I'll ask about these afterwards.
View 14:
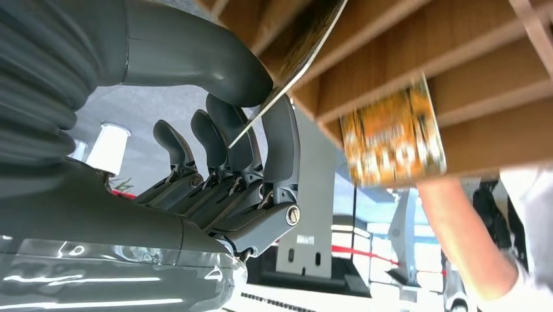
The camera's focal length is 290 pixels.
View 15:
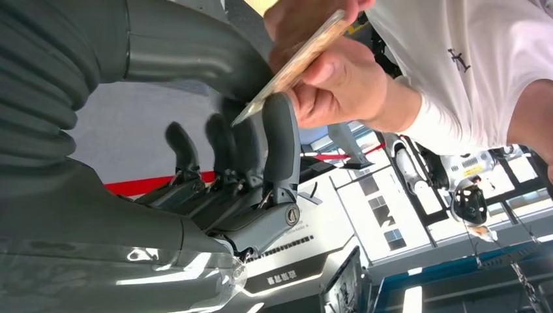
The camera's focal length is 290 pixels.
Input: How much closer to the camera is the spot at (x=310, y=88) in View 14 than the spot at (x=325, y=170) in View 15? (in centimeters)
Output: 106.0 centimeters.
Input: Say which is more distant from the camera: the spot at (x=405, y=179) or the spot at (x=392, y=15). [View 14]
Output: The spot at (x=405, y=179).
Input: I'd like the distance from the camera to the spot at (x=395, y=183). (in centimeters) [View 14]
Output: Approximately 14.5 centimeters.
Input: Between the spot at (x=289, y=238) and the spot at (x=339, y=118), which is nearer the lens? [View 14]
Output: The spot at (x=339, y=118).
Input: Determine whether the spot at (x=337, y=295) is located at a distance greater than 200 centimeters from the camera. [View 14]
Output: No.
